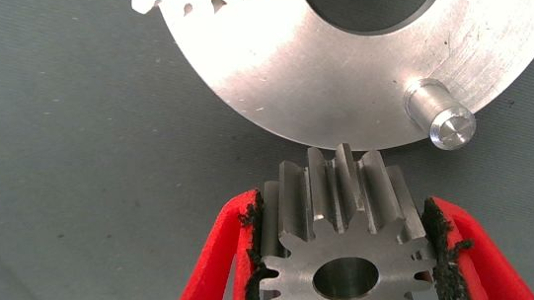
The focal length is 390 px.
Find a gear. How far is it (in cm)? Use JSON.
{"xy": [345, 245], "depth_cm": 8.0}
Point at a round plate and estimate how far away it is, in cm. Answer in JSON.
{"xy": [324, 86], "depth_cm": 13.5}
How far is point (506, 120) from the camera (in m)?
0.153
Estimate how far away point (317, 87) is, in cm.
13.5
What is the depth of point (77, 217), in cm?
15.6
